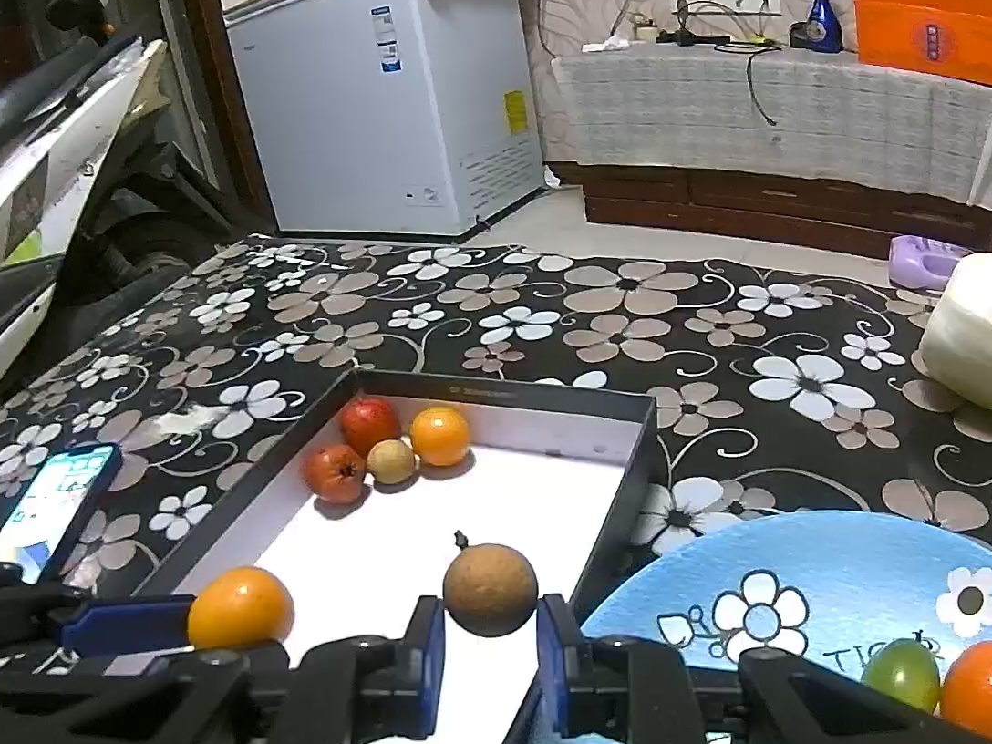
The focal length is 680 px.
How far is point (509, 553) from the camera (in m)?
0.15
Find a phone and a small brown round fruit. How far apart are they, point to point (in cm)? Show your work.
Phone: at (51, 513), depth: about 37.2 cm
Small brown round fruit: at (491, 587), depth: about 14.4 cm
Offset in the image plane: about 28.1 cm
Depth offset = 37.2 - 14.4 = 22.8 cm
Total distance = sqrt(offset in the image plane^2 + depth offset^2) = sqrt(28.1^2 + 22.8^2) = 36.2 cm
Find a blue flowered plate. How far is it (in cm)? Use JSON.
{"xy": [826, 587], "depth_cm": 23.6}
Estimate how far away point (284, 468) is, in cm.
33.7
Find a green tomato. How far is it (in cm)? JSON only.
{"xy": [902, 669], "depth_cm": 18.2}
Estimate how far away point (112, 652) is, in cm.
18.5
